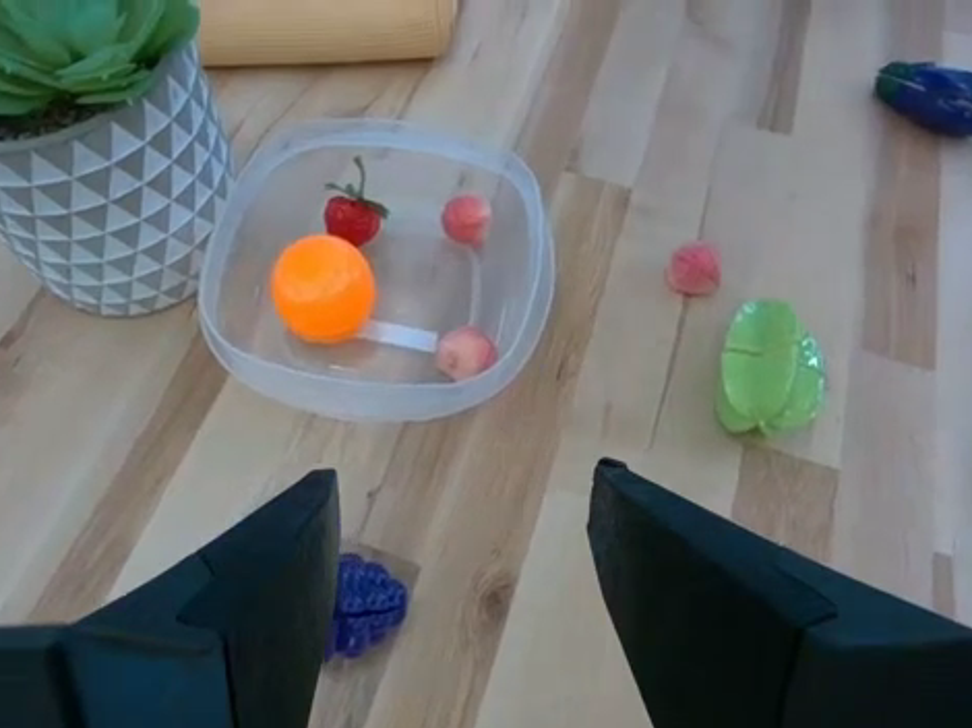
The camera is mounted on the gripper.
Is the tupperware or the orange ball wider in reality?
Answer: The tupperware.
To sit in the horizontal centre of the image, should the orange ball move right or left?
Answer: Right.
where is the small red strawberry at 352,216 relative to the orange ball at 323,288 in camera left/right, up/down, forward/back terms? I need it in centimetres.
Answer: Right by 1.1 centimetres; up by 4.5 centimetres; forward by 4.0 centimetres.
